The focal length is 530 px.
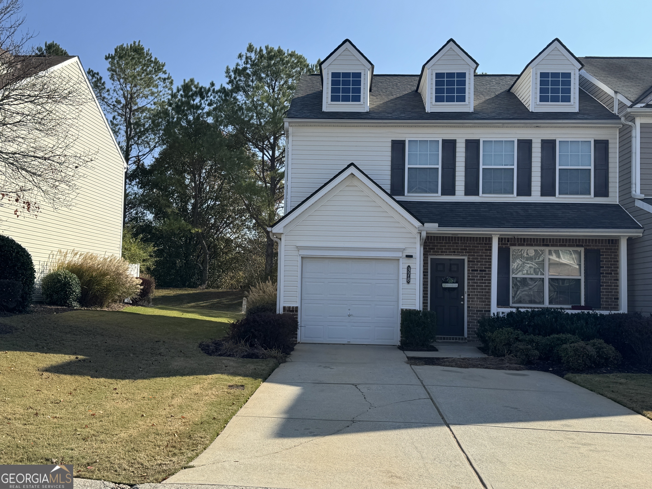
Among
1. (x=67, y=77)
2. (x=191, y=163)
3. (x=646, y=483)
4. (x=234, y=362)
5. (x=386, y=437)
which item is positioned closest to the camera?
(x=646, y=483)

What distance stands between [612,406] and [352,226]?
7585 millimetres

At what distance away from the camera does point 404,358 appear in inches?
461

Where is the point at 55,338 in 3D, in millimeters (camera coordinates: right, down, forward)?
(-5415, 1877, 10664)

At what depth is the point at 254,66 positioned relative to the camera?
107 ft

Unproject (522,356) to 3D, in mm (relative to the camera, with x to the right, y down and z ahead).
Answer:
(4274, 2433, 11570)

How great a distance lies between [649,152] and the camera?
1464 centimetres

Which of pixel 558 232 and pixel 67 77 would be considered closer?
pixel 558 232

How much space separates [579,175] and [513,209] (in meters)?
2.34

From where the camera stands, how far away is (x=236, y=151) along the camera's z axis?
30219 mm

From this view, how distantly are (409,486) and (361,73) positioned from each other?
13923mm

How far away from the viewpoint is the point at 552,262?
15.1 m

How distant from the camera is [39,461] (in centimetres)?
497

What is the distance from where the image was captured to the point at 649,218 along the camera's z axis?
45.6ft

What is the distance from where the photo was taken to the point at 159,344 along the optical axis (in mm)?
11523

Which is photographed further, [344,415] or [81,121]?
[81,121]

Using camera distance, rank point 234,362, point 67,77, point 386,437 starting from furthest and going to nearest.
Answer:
point 67,77 > point 234,362 > point 386,437

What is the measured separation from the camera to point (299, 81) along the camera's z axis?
18.4 metres

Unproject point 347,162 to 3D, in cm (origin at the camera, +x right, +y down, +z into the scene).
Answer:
(64, -242, 1563)

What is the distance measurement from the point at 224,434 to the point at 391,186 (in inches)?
422

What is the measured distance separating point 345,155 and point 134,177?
22.3 metres

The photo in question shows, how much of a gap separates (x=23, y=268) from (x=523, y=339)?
477 inches

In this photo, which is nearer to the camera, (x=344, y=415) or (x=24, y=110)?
(x=344, y=415)
